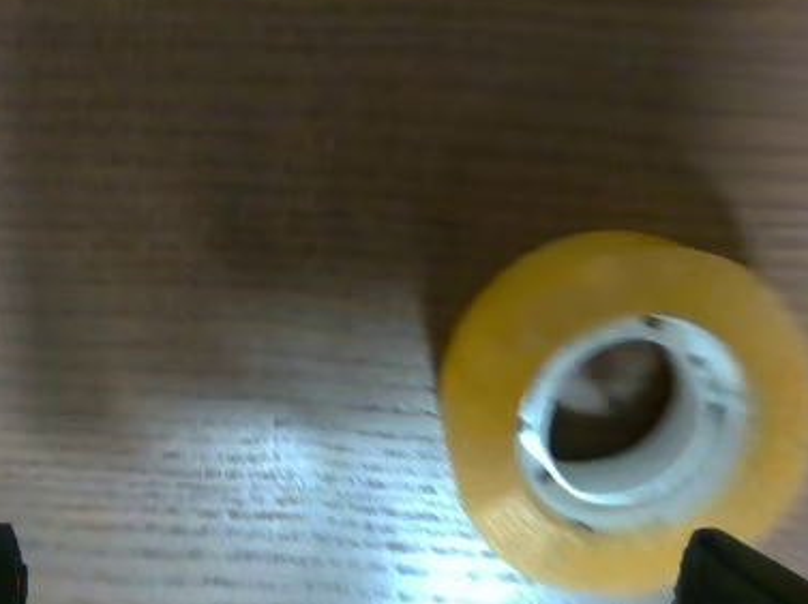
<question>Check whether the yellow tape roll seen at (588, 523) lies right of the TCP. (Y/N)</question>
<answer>Y</answer>
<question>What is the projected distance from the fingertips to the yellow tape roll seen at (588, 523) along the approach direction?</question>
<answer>~0.014m</answer>
